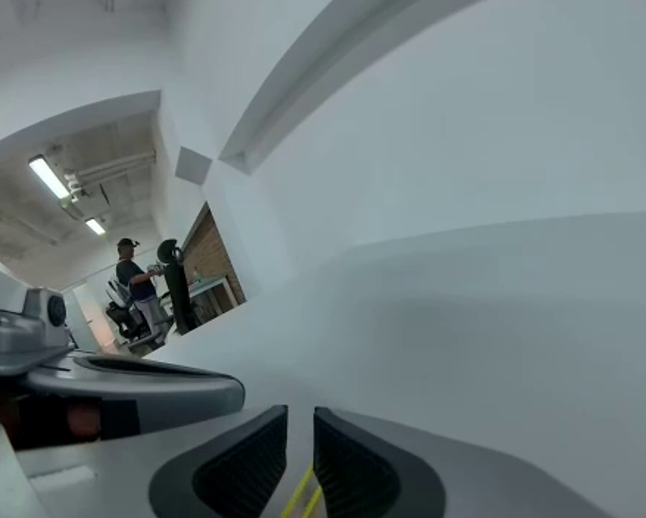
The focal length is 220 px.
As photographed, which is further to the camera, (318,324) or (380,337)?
(318,324)

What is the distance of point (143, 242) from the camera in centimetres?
476.3

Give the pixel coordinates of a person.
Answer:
[133, 289]

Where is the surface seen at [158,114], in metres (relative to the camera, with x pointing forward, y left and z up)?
(1.307, 1.181, 1.137)

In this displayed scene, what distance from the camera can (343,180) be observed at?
88.4 cm

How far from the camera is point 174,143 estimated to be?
1.22 m

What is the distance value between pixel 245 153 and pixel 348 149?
0.79 meters

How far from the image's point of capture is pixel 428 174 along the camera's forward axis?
0.65m

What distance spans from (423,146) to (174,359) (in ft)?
2.81

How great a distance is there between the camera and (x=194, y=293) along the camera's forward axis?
2.23m

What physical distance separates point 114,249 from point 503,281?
22.498ft

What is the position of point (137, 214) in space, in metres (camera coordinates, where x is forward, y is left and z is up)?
(4.737, 4.727, 1.352)

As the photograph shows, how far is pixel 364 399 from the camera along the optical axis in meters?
0.17

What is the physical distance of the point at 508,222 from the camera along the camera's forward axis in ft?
1.68

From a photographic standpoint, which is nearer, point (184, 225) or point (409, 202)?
point (409, 202)

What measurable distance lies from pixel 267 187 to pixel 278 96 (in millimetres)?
510

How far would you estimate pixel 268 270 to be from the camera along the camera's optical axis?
139.6cm

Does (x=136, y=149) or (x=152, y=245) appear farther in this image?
(x=152, y=245)
